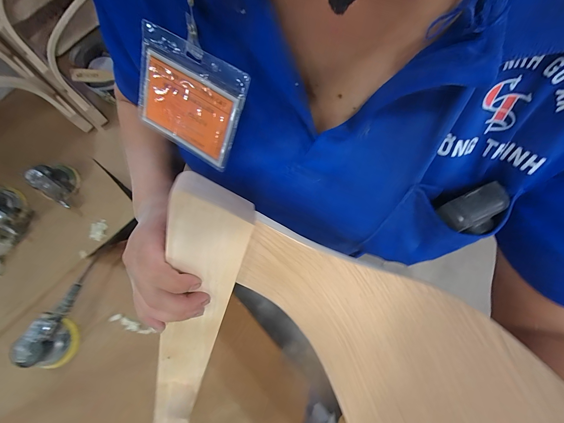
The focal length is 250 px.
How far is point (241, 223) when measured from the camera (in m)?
0.19

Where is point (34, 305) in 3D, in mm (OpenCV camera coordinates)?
(-654, 248, 666)

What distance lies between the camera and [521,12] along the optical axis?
11.7cm

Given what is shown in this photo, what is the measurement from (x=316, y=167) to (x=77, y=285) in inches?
28.08

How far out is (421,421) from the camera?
7.90 inches

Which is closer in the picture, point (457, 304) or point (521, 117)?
point (521, 117)

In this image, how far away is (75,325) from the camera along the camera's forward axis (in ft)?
2.12

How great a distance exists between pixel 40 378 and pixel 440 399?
88.5 cm

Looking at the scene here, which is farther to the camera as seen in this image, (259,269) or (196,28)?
(259,269)

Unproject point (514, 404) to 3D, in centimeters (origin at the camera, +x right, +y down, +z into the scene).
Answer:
(16.2, 13.4, 17.6)

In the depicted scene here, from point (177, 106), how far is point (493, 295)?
0.37 metres

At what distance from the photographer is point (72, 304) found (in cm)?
62.0

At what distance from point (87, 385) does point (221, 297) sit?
67.8 cm

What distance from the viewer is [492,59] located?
0.12 metres

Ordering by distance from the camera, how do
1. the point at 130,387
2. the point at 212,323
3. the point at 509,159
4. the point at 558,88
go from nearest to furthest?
1. the point at 558,88
2. the point at 509,159
3. the point at 212,323
4. the point at 130,387

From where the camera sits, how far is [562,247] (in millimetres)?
183

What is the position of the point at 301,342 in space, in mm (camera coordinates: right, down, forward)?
(94, 642, 1233)

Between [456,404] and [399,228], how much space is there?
141 mm

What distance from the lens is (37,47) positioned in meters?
0.77

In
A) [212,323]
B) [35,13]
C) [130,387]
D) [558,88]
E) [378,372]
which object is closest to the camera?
[558,88]

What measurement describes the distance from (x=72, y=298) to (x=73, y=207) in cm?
28.2

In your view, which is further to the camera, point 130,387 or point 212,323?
point 130,387

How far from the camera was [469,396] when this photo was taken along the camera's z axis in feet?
0.63
